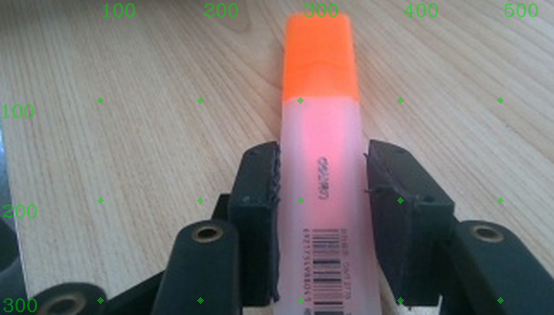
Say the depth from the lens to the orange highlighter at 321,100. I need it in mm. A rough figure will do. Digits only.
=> 94
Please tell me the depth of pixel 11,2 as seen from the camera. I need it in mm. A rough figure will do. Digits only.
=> 180
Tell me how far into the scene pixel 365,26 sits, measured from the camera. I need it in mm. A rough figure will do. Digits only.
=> 152
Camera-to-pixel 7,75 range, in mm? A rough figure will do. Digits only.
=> 153
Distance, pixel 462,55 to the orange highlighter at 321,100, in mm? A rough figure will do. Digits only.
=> 79
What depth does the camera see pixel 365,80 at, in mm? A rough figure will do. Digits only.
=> 137
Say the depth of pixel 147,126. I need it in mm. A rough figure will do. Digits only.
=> 134
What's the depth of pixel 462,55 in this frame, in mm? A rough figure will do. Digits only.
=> 139
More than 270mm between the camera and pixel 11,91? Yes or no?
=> No
